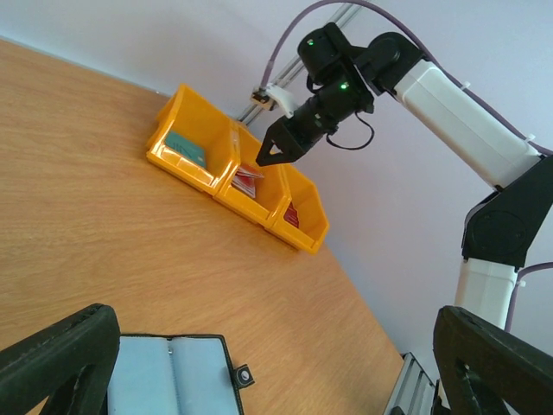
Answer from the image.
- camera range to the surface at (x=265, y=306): 49.9 centimeters
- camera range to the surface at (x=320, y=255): 74.8 centimeters
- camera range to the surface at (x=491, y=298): 38.0 centimeters
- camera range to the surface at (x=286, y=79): 89.1 centimeters
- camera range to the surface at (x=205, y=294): 42.6 centimeters
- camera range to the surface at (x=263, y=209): 59.0 centimeters
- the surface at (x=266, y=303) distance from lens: 50.5 centimeters
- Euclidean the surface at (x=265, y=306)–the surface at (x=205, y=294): 11.1 centimeters
